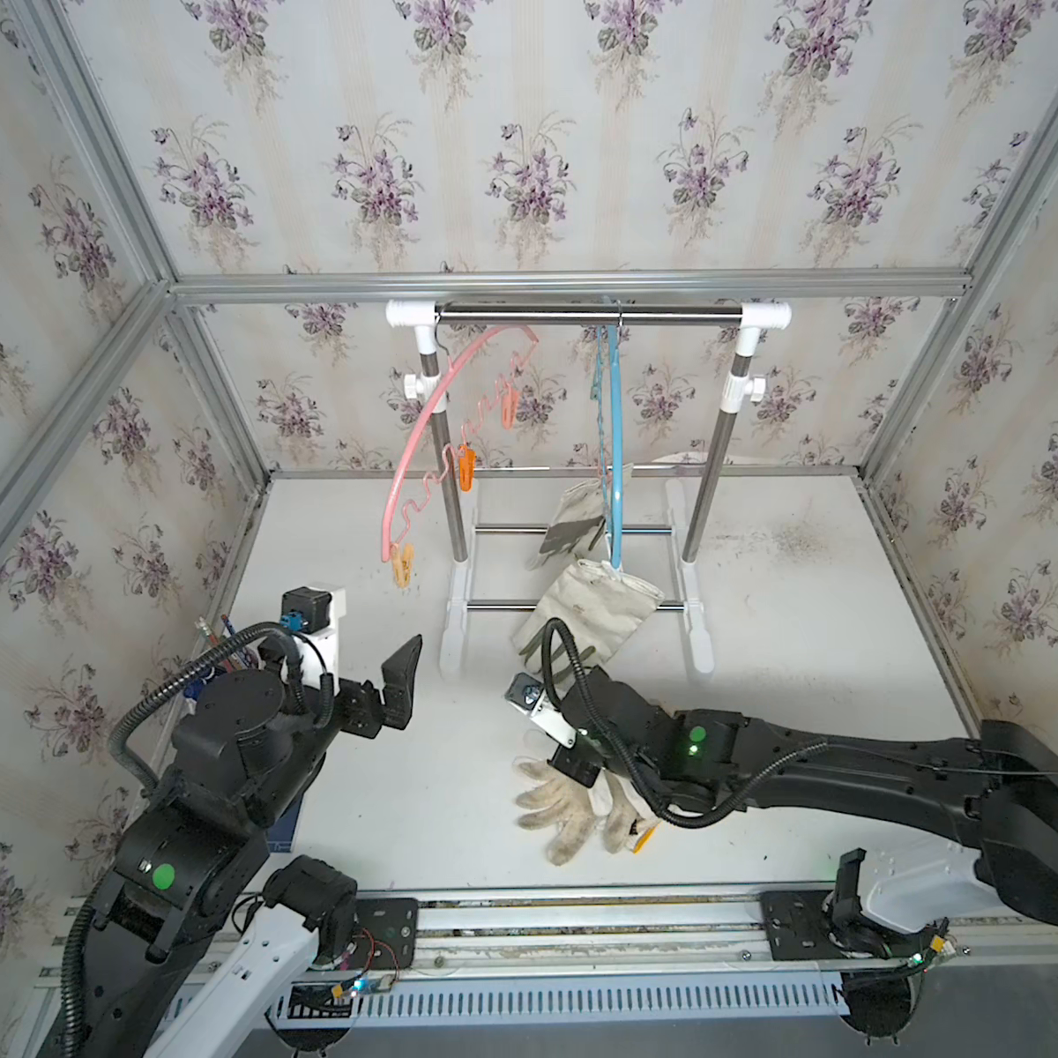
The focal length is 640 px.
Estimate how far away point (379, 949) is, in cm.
73.2
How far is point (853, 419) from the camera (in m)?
1.21
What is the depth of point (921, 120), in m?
0.84
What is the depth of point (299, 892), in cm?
65.1
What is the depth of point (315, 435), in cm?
121.2
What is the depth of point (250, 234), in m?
0.92
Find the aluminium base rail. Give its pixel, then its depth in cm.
(650, 927), 76.5 cm
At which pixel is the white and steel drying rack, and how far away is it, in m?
(423, 319), 0.702 m
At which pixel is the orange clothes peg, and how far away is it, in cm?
(467, 468), 87.2 cm
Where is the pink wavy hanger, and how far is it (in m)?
(389, 499), 0.725 m
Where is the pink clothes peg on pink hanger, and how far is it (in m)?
(510, 400), 0.926 m
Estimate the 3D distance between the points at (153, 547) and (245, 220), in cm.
49.1
